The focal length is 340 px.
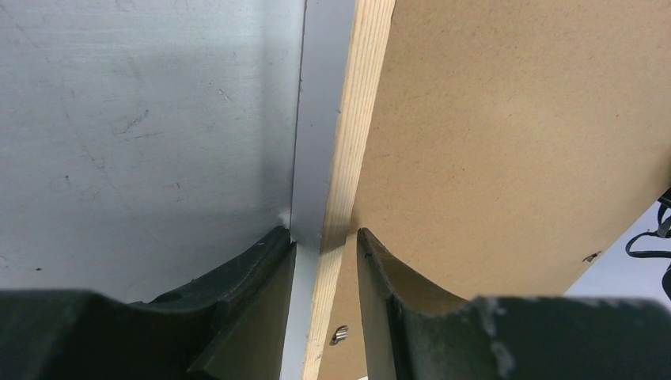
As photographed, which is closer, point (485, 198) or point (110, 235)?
point (110, 235)

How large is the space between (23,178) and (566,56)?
21.4 cm

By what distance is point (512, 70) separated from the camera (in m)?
0.15

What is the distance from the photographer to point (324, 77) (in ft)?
0.35

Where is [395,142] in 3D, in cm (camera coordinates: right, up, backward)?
(2.5, 2.2, -14.2)

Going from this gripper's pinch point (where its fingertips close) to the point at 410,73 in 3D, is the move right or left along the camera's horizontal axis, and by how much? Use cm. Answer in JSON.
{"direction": "right", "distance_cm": 3.3}

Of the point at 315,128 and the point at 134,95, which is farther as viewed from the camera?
the point at 315,128

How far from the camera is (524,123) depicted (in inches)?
7.08

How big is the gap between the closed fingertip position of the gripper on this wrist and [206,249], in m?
0.05

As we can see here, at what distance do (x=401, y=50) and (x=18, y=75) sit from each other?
0.10 m

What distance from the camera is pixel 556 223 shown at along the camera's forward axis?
0.901 ft

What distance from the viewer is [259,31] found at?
3.70 inches

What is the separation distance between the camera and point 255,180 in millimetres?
124

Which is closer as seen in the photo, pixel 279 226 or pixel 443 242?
pixel 279 226

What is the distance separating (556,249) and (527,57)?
22.4 cm

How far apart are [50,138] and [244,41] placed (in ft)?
0.17

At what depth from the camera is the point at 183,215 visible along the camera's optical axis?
0.365 ft

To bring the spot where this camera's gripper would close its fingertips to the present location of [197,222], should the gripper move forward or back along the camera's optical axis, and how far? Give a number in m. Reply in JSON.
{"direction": "back", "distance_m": 0.033}

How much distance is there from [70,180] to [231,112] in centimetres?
4.4

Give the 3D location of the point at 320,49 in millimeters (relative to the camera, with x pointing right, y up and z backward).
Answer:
(-4, 44, -104)

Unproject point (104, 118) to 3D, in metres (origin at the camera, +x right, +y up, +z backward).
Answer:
(-0.055, 0.018, -0.081)

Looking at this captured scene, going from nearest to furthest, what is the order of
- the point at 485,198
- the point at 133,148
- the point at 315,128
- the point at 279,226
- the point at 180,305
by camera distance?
the point at 180,305, the point at 133,148, the point at 315,128, the point at 279,226, the point at 485,198

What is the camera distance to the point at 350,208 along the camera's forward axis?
0.14 meters

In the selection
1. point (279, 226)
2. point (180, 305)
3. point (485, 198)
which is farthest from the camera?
point (485, 198)

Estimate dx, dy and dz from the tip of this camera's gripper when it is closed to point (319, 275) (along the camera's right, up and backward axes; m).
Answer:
(-0.001, -0.020, -0.005)

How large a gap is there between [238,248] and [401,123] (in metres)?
0.08

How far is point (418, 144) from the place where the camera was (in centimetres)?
15.0
